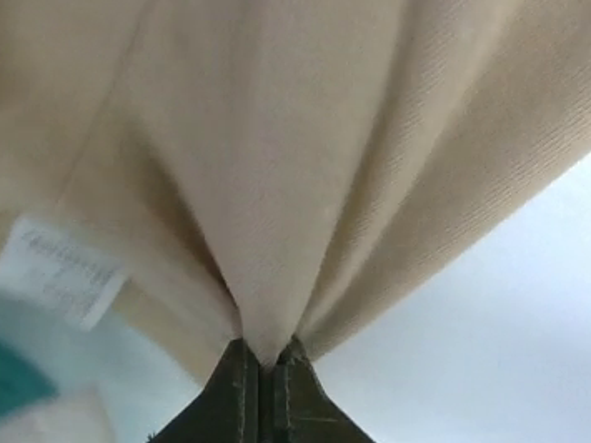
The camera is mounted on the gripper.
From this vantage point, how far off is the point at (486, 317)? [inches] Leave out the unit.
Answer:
6.2
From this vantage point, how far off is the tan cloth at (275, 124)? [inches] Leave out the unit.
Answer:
5.0
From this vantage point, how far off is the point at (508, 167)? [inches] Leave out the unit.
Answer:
5.0
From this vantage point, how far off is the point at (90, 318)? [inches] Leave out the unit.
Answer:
7.3
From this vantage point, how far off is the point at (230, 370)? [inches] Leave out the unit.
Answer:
4.7
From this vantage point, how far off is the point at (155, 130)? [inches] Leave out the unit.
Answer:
5.7
